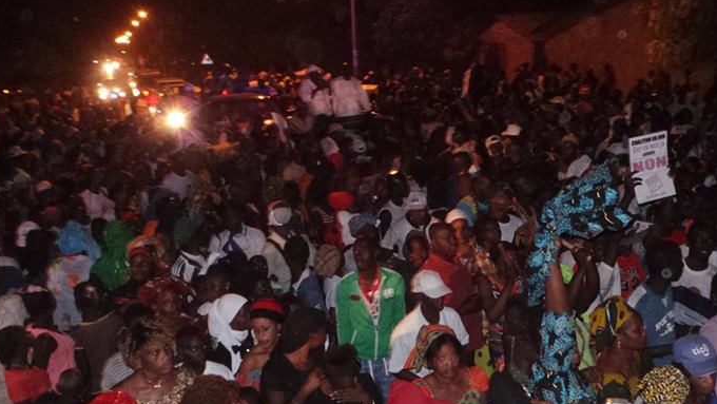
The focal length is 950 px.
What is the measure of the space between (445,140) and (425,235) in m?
6.11

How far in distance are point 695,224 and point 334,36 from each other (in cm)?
4499

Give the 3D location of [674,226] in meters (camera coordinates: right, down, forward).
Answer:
(2.66, 0.20, 7.86)

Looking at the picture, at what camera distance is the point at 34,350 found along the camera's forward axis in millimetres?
5638

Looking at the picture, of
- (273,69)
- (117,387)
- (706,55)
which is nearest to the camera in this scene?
(117,387)

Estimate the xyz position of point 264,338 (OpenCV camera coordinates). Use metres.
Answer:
(-0.56, 0.80, 5.63)

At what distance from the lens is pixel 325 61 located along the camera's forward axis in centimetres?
4874

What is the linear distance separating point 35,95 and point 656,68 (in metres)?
19.4

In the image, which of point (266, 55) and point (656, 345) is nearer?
point (656, 345)

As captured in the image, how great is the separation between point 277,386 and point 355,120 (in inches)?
482

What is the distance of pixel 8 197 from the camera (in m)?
10.6

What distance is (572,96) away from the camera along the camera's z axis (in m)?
19.0

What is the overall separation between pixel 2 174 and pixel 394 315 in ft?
22.8

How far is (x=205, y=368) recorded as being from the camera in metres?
5.44

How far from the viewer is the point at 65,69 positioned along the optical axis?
40.3 m

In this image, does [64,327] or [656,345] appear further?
[64,327]

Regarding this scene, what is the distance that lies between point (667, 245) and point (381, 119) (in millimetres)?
10801

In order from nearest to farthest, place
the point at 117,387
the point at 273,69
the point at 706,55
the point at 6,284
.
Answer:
the point at 117,387 → the point at 6,284 → the point at 706,55 → the point at 273,69

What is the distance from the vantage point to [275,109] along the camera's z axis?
17849mm

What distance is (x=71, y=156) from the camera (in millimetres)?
13114

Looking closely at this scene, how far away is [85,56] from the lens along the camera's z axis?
139 feet

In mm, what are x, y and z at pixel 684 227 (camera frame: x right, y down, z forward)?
(2727, 211, 7795)

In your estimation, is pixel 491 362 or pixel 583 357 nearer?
pixel 583 357
